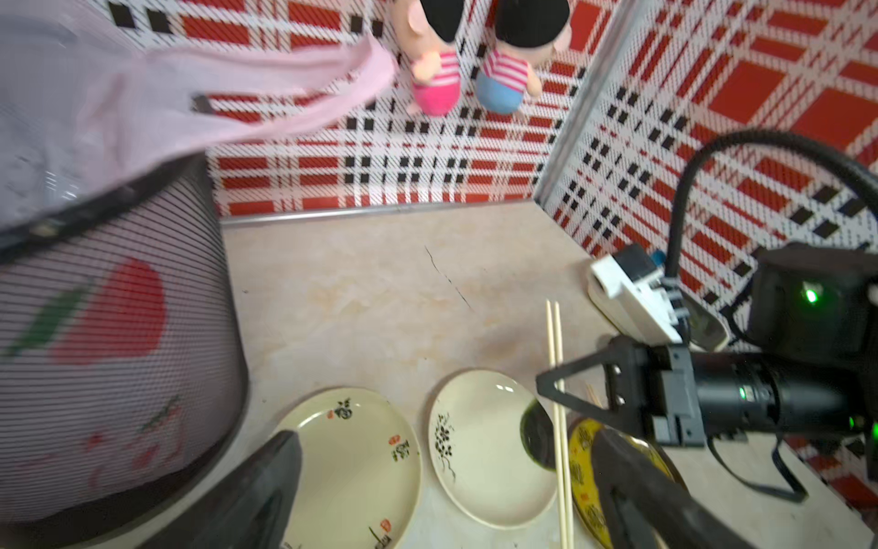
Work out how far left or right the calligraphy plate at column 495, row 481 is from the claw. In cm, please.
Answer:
It's 5.4cm right.
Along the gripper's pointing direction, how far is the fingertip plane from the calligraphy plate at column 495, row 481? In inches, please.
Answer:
Estimated 5.2in.
